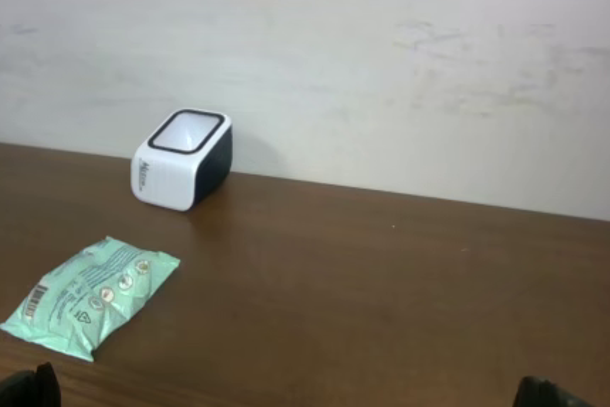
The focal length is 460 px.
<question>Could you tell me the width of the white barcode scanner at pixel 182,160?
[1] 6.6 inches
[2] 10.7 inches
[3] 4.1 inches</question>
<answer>[3]</answer>
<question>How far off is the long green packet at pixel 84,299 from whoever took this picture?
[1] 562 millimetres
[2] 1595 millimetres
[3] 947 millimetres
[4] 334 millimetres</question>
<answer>[4]</answer>
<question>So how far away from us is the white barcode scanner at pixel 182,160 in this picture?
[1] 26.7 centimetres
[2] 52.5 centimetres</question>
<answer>[2]</answer>
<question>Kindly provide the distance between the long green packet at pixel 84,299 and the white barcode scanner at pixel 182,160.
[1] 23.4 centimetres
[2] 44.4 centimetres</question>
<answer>[1]</answer>
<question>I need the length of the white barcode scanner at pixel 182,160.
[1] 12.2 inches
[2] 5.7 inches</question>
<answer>[2]</answer>
